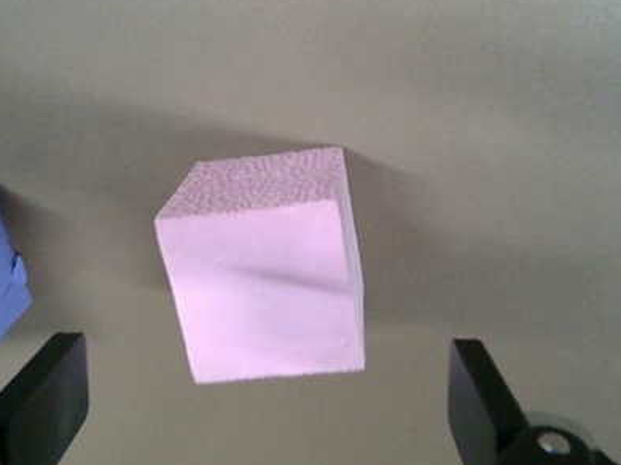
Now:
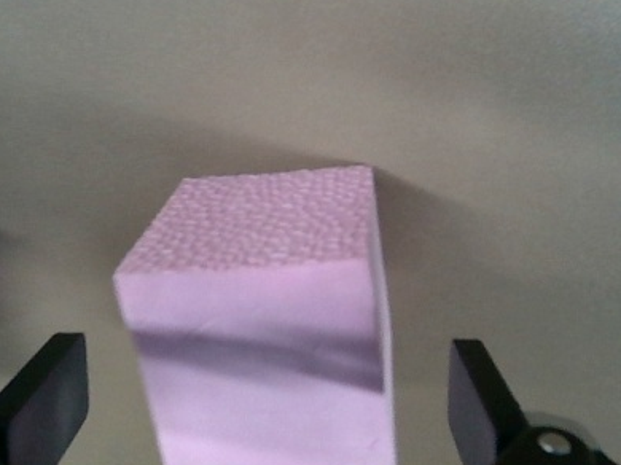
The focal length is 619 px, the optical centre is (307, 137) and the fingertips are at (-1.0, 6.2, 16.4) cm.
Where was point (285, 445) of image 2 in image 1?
[281, 348]
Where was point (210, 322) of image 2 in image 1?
[224, 253]
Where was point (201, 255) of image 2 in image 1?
[216, 205]
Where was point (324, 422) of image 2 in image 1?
[309, 329]
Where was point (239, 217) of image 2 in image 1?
[242, 182]
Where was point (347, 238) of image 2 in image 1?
[322, 188]
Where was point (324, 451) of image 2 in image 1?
[310, 352]
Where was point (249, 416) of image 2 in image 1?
[253, 326]
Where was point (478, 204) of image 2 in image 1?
[430, 177]
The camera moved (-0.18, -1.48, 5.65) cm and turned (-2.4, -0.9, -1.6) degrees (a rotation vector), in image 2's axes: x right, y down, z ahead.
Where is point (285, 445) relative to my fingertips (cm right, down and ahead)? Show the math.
Match in image 1: (281, 348)
Lens distortion: small
With the camera's turn undone = (281, 348) rotated by (2.4, 0.9, 1.6) degrees = (286, 319)
Shift in y = 319 − 445 = -126 px
Pixels from centre = 319 − 137 = 182 px
Depth = (focal length × move down − pixels from centre × move ahead) ÷ shift = (619 × (-1.48) − 182 × 5.65) ÷ (-126) = (-916.12 − 1028.3) ÷ (-126) = -1944.42 ÷ (-126) = 15.4 cm
Right of the camera = (x − centre x) × depth ÷ focal length = (285 − 307) × 15.4 ÷ 619 = -0.5 cm
Down from the camera = (y − centre y) × depth ÷ focal length = (445 − 137) × 15.4 ÷ 619 = 7.7 cm
Offset = (right, down, depth) − fingertips = (-0.5, 7.7, 15.4) − (-1.0, 6.2, 16.4) = (0.5, 1.5, -1.0) cm
Between the fingers? maybe
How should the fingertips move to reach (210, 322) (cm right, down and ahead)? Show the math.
Match in image 1: (224, 253)
Lens distortion: small
With the camera's turn undone = (224, 253) rotated by (2.4, 0.9, 1.6) degrees = (232, 224)
Shift in y = 224 − 322 = -98 px
Pixels from centre = 224 − 137 = 87 px
Depth = (focal length × move down − pixels from centre × move ahead) ÷ shift = (619 × (-1.48) − 87 × 5.65) ÷ (-98) = (-916.12 − 491.55) ÷ (-98) = -1407.67 ÷ (-98) = 14.4 cm
Right of the camera = (x − centre x) × depth ÷ focal length = (210 − 307) × 14.4 ÷ 619 = -2.3 cm
Down from the camera = (y − centre y) × depth ÷ focal length = (322 − 137) × 14.4 ÷ 619 = 4.3 cm
Offset = (right, down, depth) − fingertips = (-2.3, 4.3, 14.4) − (-1.0, 6.2, 16.4) = (-1.3, -1.9, -2.0) cm
Between the fingers? no
